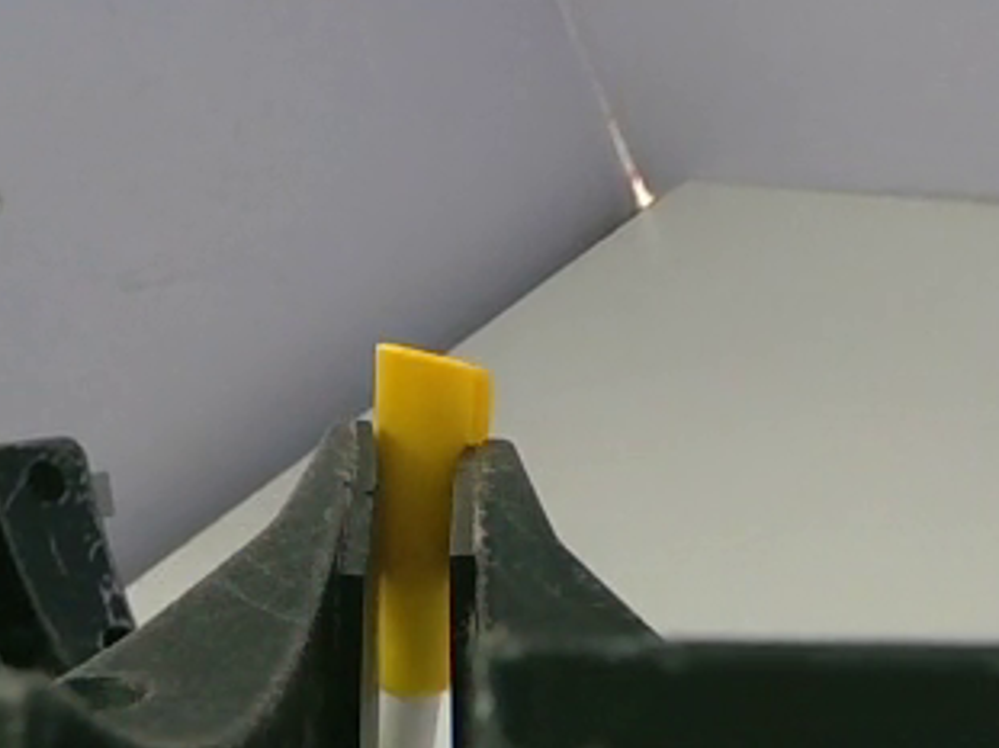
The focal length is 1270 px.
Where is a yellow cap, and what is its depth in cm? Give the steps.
Position in the image: (432, 396)
Edge pixels: (432, 354), (432, 691)
Span in pixels = 691 - 354 = 337 px
Physical span ≈ 4.0 cm
Depth = focal length * physical span / span in pixels = 1270 * 4.0 / 337 = 15.1 cm
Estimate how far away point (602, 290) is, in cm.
86.1
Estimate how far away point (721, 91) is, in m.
0.886
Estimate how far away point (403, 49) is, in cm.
88.9
